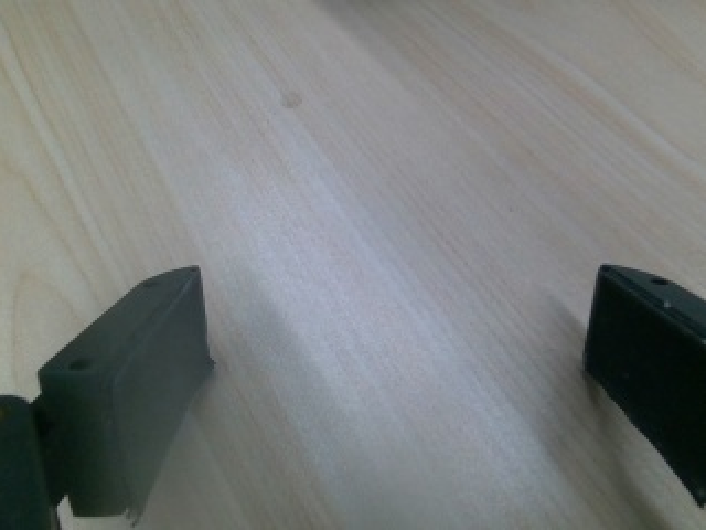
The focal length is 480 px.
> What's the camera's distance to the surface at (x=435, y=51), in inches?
roughly 5.8 inches
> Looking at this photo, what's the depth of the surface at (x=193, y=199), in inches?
roughly 4.8 inches
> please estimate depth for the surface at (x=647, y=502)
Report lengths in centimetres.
roughly 8.7 centimetres
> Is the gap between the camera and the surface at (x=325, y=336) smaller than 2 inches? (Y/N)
N
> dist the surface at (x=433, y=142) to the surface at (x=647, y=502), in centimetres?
roughly 9.3 centimetres
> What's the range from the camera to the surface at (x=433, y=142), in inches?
roughly 5.1 inches
